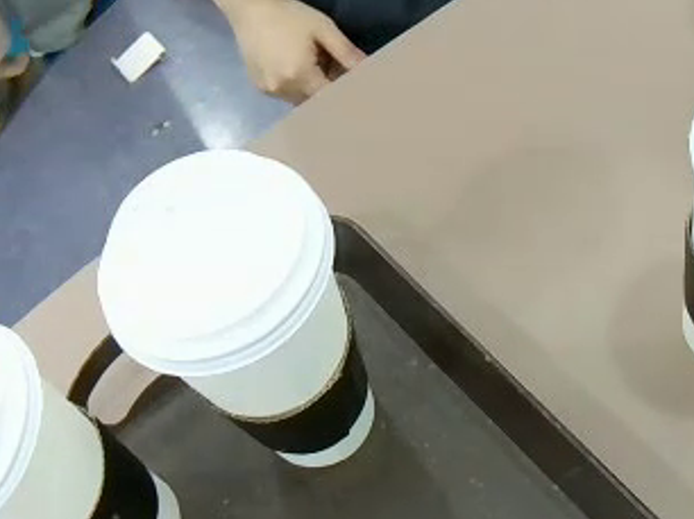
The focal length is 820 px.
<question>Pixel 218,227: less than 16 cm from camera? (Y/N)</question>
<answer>N</answer>
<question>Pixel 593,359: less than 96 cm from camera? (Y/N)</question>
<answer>Y</answer>
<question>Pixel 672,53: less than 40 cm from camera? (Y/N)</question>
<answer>N</answer>
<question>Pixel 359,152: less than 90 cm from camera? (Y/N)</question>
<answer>Y</answer>
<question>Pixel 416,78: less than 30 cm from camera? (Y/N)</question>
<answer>N</answer>
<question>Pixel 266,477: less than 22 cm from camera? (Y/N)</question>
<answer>N</answer>
